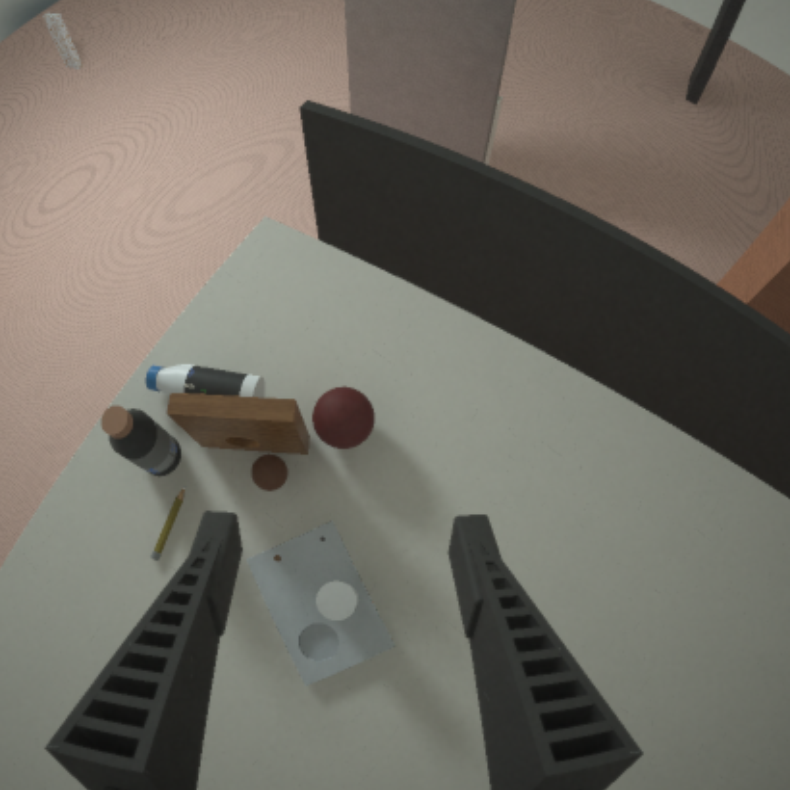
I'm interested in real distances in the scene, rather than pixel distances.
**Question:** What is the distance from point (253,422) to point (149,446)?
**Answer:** 117 millimeters.

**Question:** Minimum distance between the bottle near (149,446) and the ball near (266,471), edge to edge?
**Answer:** 93 millimeters.

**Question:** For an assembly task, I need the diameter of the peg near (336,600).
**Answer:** 36 millimeters.

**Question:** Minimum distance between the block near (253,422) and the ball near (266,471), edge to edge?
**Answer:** 8 millimeters.

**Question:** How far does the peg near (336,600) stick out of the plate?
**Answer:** 69 millimeters.

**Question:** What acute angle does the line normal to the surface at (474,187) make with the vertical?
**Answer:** 90°.

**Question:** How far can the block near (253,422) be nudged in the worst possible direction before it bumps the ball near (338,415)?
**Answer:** 8 millimeters.

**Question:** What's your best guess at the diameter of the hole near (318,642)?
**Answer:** 41 millimeters.

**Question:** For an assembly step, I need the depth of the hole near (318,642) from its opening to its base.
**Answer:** 9 millimeters.

